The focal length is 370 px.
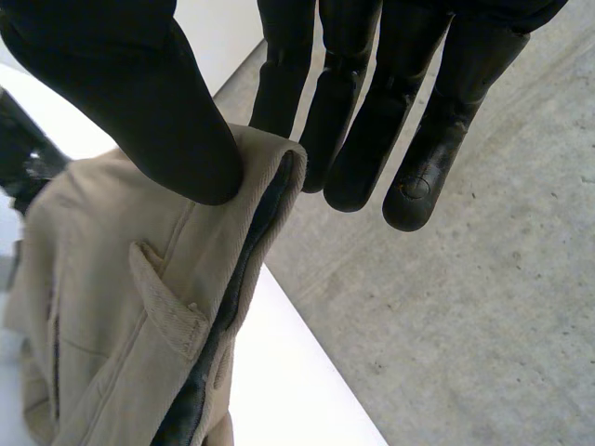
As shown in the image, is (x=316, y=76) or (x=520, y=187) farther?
(x=316, y=76)

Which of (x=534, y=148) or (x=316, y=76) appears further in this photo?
(x=316, y=76)

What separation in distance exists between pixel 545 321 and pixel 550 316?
0.013 meters

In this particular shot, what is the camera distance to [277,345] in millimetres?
652

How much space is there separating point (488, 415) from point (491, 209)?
35.9 centimetres

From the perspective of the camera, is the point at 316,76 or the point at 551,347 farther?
the point at 316,76

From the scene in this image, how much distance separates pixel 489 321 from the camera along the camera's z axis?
0.641 meters

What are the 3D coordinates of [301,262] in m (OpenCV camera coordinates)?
(0.017, 0.095, 0.824)

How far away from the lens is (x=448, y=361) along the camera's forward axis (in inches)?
26.07

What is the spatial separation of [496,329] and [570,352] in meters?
0.107

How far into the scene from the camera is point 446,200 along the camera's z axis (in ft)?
2.299

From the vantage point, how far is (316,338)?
78.1cm

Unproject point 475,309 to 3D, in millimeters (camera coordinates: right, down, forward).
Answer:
(326, 162, 654)

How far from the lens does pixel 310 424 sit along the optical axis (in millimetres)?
558

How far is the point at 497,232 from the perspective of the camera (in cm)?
65.4

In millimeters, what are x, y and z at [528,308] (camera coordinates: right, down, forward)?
(399, 152, 618)

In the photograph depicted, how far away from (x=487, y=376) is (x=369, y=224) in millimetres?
346

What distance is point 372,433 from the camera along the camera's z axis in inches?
26.35

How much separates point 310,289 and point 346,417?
260 millimetres

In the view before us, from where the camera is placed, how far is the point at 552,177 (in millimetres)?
627

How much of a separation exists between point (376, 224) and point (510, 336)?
0.310 metres
